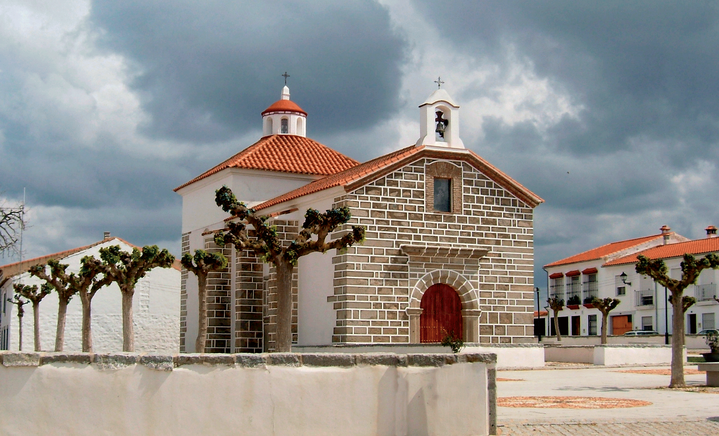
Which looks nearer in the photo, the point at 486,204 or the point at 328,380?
the point at 328,380

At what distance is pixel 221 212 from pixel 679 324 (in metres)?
15.0

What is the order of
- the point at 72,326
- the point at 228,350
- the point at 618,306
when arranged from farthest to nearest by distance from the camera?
the point at 618,306 > the point at 72,326 > the point at 228,350

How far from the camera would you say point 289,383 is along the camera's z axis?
8438 mm

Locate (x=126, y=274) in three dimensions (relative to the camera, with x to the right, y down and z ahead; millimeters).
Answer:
(-5779, 1387, 20359)

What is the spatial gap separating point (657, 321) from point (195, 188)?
27787mm

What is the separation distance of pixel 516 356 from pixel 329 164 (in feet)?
31.6

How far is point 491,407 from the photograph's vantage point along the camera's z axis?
9094mm

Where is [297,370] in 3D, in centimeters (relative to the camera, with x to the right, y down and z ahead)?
(-64, 158, 850)

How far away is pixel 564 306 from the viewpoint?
5003cm

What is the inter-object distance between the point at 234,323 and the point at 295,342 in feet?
9.04

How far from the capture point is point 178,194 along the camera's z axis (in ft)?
95.0

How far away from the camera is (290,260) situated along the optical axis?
44.4 ft

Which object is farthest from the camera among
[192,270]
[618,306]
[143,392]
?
[618,306]

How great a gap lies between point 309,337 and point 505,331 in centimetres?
515

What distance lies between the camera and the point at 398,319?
20297 mm

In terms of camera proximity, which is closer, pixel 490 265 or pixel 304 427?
pixel 304 427

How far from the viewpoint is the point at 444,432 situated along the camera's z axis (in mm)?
8828

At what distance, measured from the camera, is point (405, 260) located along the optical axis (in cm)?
2066

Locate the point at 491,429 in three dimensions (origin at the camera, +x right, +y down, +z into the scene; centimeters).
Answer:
(145, 232, 902)

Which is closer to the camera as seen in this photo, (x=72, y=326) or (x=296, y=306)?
(x=296, y=306)

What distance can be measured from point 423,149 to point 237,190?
6965 mm

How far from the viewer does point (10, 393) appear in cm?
791
